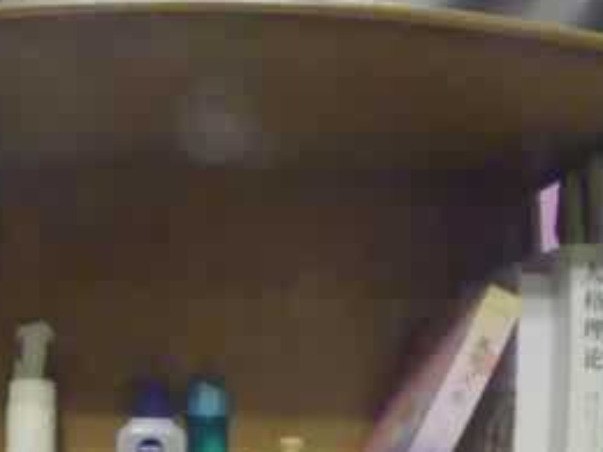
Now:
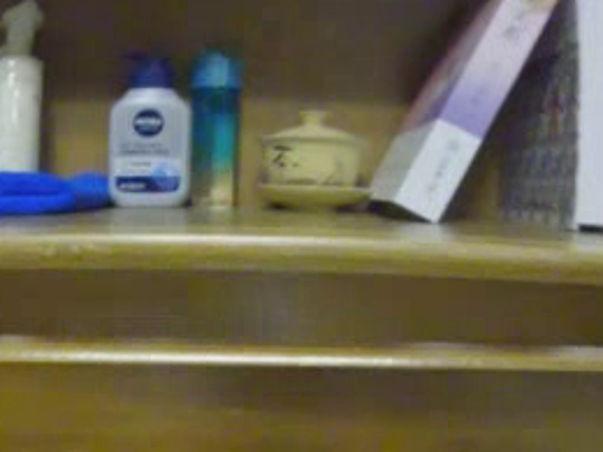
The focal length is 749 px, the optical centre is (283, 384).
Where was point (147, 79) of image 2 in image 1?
[148, 409]
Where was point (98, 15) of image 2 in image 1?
[99, 319]
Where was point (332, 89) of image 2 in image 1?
[306, 397]
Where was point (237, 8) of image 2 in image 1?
[221, 304]
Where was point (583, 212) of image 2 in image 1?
out of view
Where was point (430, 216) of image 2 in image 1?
out of view
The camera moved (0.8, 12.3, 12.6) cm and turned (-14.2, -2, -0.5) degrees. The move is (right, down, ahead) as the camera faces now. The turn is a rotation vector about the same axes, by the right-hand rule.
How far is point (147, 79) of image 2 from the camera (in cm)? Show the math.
In image 1: (148, 409)
Lens distortion: too large to triangulate
Estimated depth ≈ 52.0 cm
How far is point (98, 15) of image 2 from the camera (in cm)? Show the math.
In image 1: (99, 319)
Lens distortion: too large to triangulate
Estimated depth ≈ 54.0 cm
